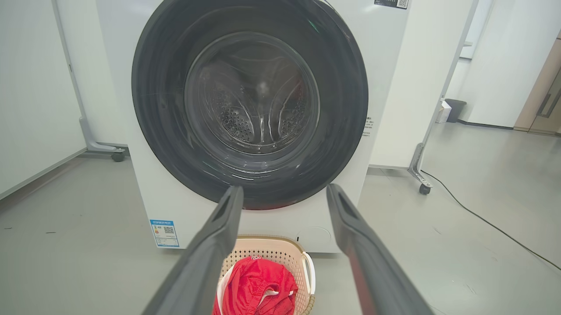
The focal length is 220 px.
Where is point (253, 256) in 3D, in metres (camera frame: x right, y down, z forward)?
(-0.069, 0.260, 0.544)

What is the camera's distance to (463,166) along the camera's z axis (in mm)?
1478

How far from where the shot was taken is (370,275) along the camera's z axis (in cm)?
6.6

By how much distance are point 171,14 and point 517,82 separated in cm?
366.8

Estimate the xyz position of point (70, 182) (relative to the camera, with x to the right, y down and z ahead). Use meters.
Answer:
(-0.904, 0.127, 0.899)

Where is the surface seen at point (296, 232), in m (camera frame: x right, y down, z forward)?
(0.047, 0.225, 0.613)

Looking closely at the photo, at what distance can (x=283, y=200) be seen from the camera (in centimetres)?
51.4

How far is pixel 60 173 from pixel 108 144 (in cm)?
23.3

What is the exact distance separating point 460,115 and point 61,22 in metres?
3.790

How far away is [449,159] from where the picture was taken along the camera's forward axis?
158.1cm

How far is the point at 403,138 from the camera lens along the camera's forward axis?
1.127 meters

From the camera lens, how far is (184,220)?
0.596 metres

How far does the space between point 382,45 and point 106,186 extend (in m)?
1.121

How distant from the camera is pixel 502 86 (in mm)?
2447

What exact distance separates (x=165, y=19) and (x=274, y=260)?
0.586 metres

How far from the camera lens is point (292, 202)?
51.8cm

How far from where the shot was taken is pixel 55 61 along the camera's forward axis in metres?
0.814

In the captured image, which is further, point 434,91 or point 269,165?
point 434,91

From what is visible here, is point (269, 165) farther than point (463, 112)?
No

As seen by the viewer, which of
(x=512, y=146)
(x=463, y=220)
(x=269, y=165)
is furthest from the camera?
(x=512, y=146)

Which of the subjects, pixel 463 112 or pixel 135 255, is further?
pixel 463 112

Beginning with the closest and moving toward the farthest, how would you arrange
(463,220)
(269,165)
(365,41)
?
(365,41) → (269,165) → (463,220)

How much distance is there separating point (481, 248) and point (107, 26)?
128.2 centimetres
